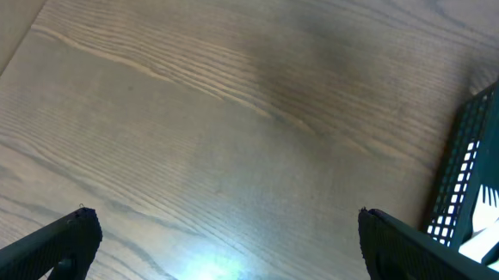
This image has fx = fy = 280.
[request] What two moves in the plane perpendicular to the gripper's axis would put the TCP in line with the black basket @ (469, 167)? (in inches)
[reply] Right by 10.0 in, down by 3.7 in
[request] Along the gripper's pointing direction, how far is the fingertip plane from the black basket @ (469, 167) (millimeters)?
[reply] 168 mm
